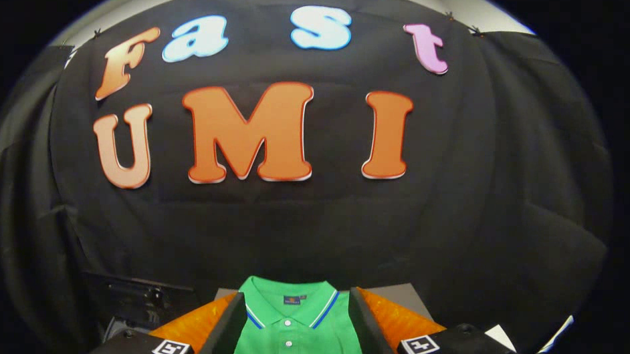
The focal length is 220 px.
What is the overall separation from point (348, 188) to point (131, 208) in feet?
2.307

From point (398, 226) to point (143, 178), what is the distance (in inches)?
33.06

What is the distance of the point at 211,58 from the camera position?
44.5cm

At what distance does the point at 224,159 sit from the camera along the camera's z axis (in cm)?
53.2

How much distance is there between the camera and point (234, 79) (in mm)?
475

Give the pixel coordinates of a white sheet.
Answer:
(501, 336)

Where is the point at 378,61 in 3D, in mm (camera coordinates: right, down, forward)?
(200, -418, 551)

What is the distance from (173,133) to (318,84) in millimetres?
414

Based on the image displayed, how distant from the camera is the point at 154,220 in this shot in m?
0.527

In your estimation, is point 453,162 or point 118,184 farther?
point 453,162

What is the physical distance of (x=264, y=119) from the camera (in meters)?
0.518

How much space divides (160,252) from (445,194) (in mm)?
1052

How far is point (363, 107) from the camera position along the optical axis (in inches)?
22.57

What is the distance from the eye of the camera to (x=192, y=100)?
461 mm

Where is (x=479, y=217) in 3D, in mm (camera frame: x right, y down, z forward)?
(785, 182, 777)

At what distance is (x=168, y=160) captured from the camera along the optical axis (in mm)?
497

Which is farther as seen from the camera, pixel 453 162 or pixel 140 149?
pixel 453 162

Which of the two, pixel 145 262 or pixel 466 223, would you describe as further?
pixel 466 223
